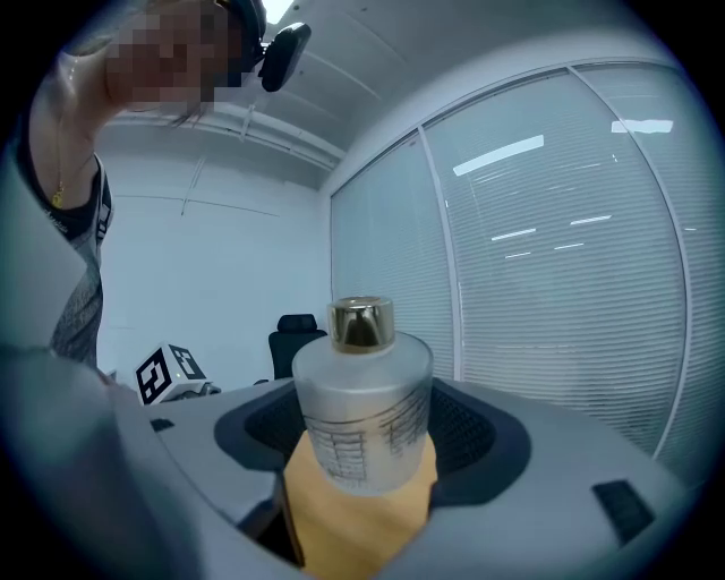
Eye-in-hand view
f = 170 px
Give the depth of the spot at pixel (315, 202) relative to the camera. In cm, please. Its depth is about 181 centimetres.
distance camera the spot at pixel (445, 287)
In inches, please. It's about 32 inches away.
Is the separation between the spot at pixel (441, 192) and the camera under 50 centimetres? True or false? False.
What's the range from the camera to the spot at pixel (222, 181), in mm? 1185 millimetres, roughly.
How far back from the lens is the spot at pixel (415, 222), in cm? The depth is 93 centimetres.
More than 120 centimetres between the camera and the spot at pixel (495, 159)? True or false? False.
